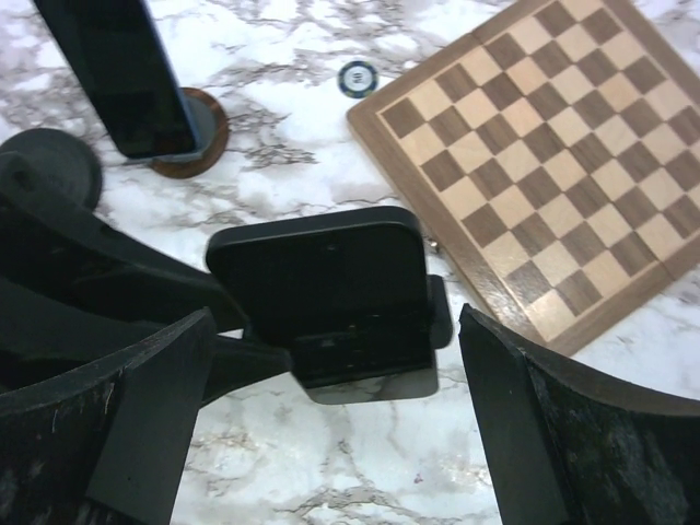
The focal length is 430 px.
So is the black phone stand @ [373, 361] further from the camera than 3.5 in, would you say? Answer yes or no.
Yes
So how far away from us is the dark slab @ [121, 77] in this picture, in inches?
12
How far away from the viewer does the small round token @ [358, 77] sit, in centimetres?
42
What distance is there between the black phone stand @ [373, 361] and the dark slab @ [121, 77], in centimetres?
28
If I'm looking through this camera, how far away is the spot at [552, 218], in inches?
15
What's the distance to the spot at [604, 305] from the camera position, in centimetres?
36
